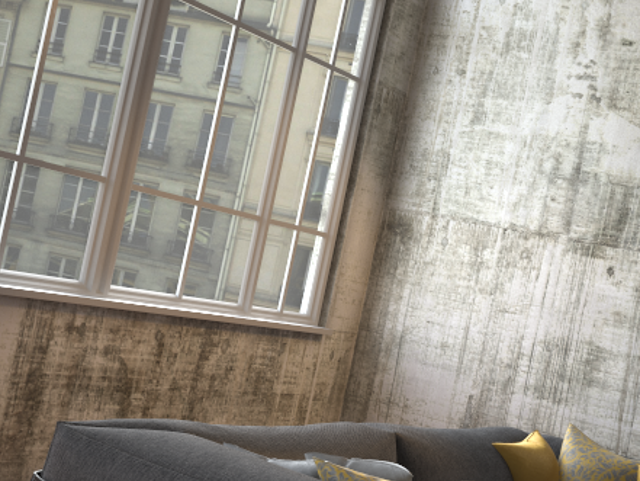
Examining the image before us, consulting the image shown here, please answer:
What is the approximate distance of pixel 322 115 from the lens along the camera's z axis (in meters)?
8.16

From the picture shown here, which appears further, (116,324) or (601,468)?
(116,324)

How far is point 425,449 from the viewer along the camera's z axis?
4614 mm

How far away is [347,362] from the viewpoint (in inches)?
345

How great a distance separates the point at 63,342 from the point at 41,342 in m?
0.15

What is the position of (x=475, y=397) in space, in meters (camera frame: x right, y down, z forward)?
(1.01, 1.02, 8.27)

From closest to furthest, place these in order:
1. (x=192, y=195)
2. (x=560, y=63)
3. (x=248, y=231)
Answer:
(x=192, y=195), (x=248, y=231), (x=560, y=63)

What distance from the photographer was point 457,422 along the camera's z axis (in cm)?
831

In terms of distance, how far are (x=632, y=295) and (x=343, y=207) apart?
1990 millimetres

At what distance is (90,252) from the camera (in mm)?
6653

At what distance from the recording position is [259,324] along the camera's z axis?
25.3 feet

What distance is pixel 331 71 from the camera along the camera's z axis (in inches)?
321

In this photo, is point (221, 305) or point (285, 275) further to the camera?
point (285, 275)

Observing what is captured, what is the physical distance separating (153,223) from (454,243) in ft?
7.61

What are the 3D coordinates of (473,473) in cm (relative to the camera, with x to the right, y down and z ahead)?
(58, 87, 479)

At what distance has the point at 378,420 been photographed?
8.63 m

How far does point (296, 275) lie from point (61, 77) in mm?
2423

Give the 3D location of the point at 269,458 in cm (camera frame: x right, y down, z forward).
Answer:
(-14, 60, 356)

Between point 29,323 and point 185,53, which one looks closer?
point 29,323

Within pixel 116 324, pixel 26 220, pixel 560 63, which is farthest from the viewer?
pixel 560 63

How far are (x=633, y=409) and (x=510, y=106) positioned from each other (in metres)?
2.14

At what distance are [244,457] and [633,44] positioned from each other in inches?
215

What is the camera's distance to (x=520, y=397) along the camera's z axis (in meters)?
8.10
